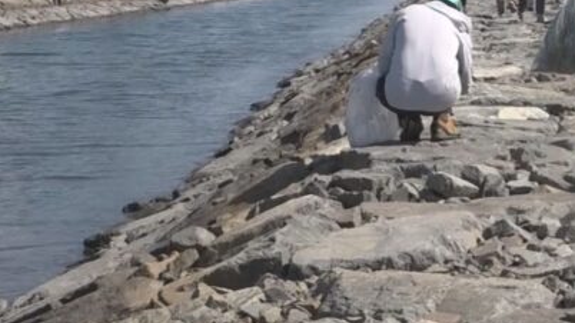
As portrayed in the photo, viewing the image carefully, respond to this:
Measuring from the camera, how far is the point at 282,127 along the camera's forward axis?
16.9m

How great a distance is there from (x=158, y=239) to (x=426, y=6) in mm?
2517

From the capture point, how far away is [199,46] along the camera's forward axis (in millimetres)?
39290

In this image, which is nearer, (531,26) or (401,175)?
(401,175)

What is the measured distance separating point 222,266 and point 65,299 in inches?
65.6

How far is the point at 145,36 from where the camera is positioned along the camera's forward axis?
44.3 meters

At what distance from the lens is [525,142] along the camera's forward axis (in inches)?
368

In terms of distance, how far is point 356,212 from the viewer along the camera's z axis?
7594mm

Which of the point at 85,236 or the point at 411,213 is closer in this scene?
the point at 411,213

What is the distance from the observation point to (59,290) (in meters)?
9.32

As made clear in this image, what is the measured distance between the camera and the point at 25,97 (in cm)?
2494

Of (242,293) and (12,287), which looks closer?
(242,293)

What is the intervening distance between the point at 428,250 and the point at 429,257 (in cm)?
4

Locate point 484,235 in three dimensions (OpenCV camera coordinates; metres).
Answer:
(0.78, 0.29, 6.78)

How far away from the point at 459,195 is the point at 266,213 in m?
1.04

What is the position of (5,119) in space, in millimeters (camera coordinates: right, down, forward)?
(-3624, -542, 21741)

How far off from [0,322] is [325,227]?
91.9 inches

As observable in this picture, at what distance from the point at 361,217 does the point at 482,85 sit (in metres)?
5.60

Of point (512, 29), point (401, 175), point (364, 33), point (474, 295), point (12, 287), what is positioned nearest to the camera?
point (474, 295)

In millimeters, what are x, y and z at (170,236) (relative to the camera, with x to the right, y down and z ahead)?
(-648, 418, 9458)

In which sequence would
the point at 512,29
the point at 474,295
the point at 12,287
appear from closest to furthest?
1. the point at 474,295
2. the point at 12,287
3. the point at 512,29

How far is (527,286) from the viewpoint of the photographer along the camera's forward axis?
5742 millimetres

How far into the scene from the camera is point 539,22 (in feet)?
71.1
